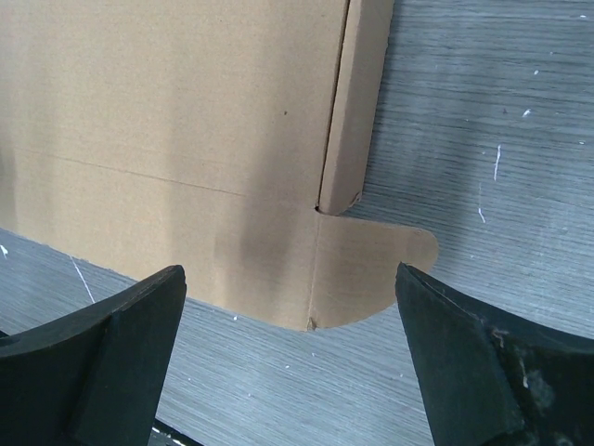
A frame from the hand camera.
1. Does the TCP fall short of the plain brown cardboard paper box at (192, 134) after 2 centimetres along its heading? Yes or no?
yes
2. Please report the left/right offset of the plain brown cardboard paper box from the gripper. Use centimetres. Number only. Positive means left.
+4.3
